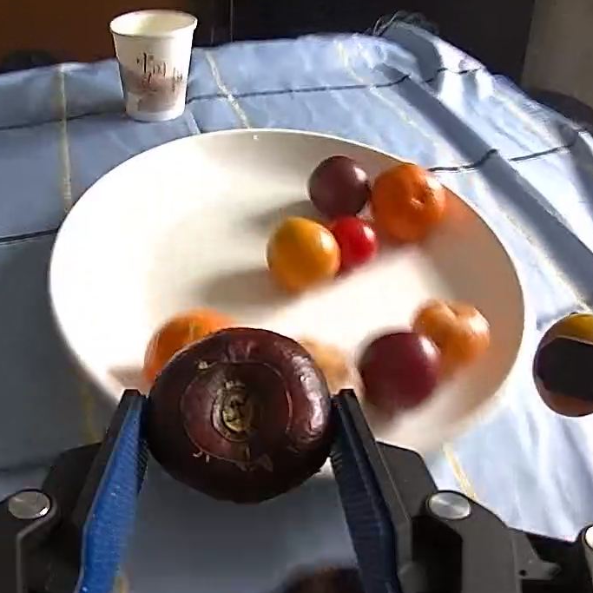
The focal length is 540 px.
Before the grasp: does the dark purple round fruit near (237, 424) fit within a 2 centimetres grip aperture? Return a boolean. false
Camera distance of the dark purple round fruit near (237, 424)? 11 centimetres
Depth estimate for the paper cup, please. 39 centimetres
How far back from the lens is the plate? 32 centimetres
